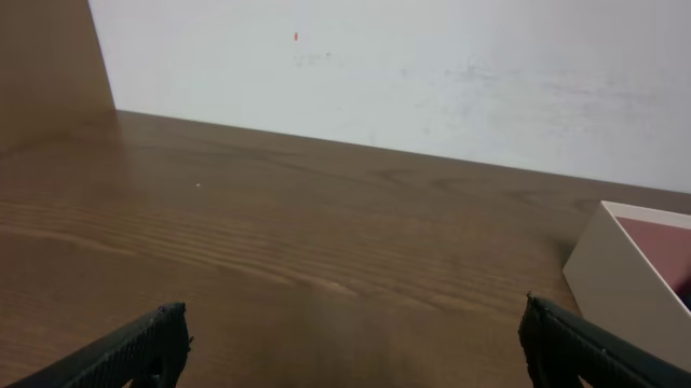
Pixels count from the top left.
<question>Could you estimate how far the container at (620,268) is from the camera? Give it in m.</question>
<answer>0.280 metres</answer>
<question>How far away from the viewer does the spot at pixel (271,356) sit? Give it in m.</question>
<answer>0.264 metres</answer>
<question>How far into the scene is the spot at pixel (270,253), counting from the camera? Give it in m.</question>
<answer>0.363 metres</answer>
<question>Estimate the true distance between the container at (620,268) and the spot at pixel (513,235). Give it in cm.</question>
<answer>15.0 centimetres</answer>
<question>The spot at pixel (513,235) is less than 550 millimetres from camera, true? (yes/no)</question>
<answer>yes</answer>
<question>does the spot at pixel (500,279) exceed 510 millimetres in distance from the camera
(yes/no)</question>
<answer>no</answer>
